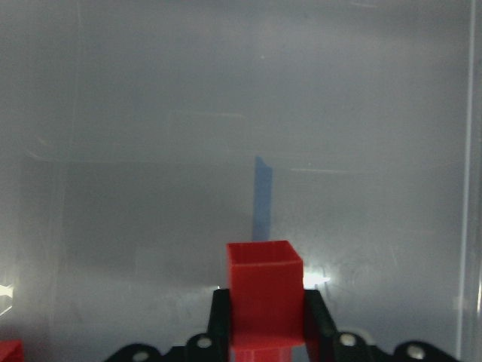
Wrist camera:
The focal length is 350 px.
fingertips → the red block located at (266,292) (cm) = 2.1
